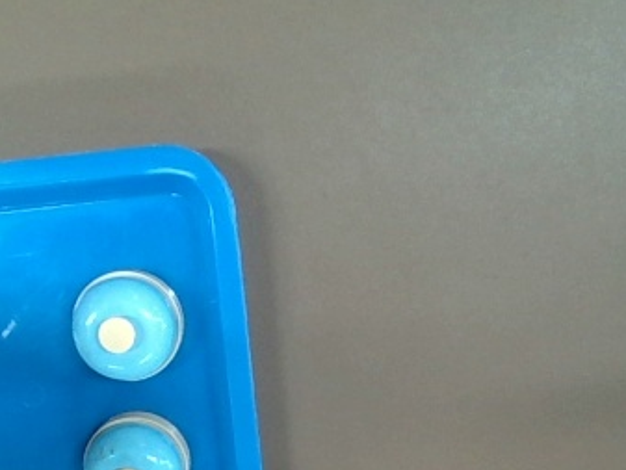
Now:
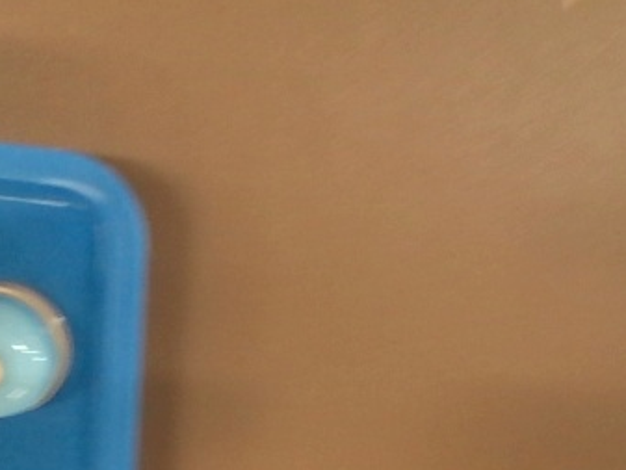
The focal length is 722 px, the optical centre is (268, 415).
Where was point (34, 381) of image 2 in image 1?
[162, 342]
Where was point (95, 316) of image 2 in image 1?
[202, 283]
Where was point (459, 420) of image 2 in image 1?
[528, 310]
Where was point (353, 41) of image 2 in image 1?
[369, 11]
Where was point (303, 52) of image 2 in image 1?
[331, 30]
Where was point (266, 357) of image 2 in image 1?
[350, 289]
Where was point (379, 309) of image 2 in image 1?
[437, 226]
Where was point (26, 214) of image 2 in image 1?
[134, 210]
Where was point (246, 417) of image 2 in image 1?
[342, 345]
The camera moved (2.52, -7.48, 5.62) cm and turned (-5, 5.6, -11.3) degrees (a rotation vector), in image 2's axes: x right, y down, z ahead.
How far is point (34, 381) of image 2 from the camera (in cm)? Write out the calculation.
Match in image 1: (162, 342)
Lens distortion: small
With the camera's turn undone = (162, 342) rotated by (5, -5.6, 11.3) degrees = (110, 249)
Disparity in y = 249 - 381 = -132 px
Pixels from centre = 249 - 415 = -166 px
Depth = (focal length × move down - pixels from centre × move ahead) / disparity = (722 × (-7.48) - (-166) × 5.62) / (-132) = (-5400.56 - (-932.92)) / (-132) = -4467.64 / (-132) = 33.8 cm
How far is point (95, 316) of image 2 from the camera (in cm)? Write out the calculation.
Match in image 1: (202, 283)
Lens distortion: small
With the camera's turn undone = (202, 283) rotated by (5, -5.6, 11.3) degrees = (163, 197)
Disparity in y = 197 - 316 = -119 px
Pixels from centre = 197 - 415 = -218 px
Depth = (focal length × move down - pixels from centre × move ahead) / disparity = (722 × (-7.48) - (-218) × 5.62) / (-119) = (-5400.56 - (-1225.16)) / (-119) = -4175.4 / (-119) = 35.1 cm
